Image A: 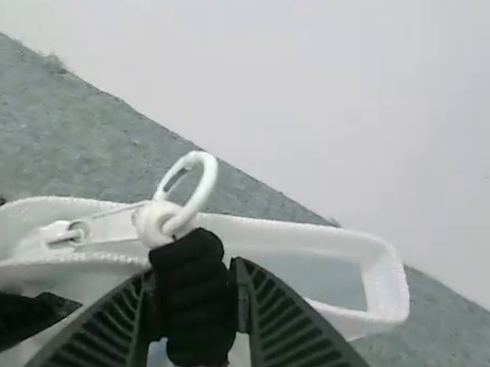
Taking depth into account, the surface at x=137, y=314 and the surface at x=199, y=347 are 2.2 cm apart.
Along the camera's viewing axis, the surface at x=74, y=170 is 43.0 cm out.
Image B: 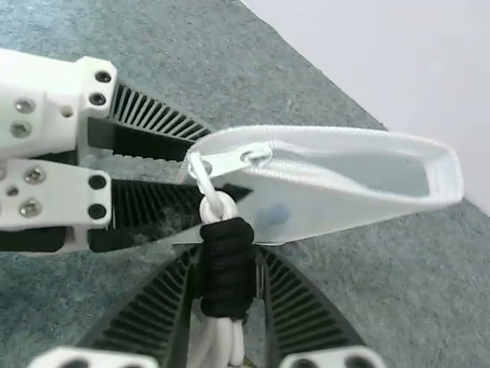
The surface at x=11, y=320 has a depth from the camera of 24.3 cm.
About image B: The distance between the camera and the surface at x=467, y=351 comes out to 33.6 cm.
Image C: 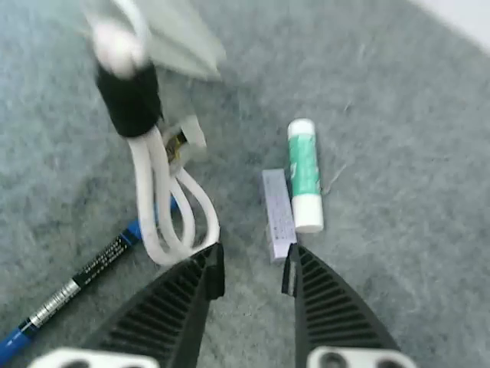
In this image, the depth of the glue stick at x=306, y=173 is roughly 22.7 cm.
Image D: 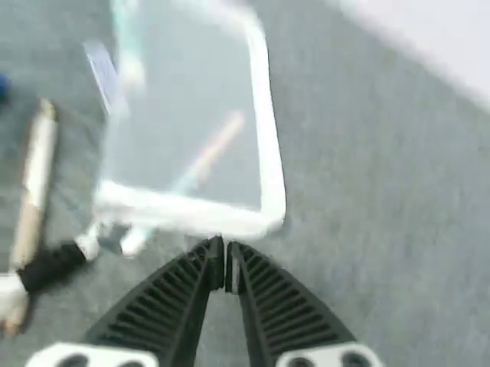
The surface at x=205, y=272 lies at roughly 11.4 cm from the camera.
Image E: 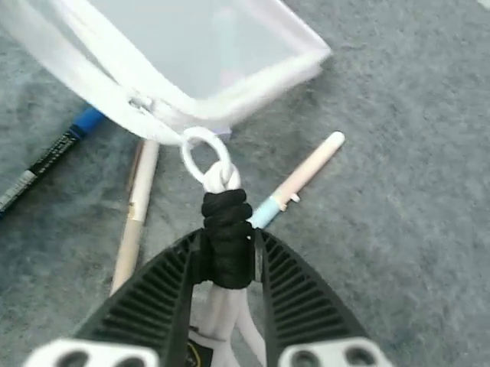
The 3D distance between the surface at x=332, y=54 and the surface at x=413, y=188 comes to 13.0 cm.
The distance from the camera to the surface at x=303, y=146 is 26.3 cm.
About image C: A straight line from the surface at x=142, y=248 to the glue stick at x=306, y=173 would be 11.5 cm long.
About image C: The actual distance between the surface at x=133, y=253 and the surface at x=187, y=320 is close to 13.5 cm.
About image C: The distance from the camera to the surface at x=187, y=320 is 9.0 cm.
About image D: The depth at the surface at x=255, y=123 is 29.5 cm.
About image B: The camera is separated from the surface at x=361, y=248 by 35.8 cm.
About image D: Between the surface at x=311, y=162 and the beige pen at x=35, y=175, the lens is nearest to the beige pen at x=35, y=175.
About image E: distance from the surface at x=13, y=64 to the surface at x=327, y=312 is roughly 27.3 cm
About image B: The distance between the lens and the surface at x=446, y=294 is 36.1 cm.
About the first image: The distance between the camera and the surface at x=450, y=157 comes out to 45.5 cm.
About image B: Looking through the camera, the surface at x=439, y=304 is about 35.2 cm away.
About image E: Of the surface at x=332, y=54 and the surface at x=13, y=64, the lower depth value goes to the surface at x=13, y=64.
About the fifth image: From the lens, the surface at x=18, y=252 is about 21.1 cm away.
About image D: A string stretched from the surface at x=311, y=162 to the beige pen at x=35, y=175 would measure 20.4 cm.
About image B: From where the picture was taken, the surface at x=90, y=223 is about 13.0 cm away.
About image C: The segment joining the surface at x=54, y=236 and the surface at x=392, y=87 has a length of 26.8 cm.
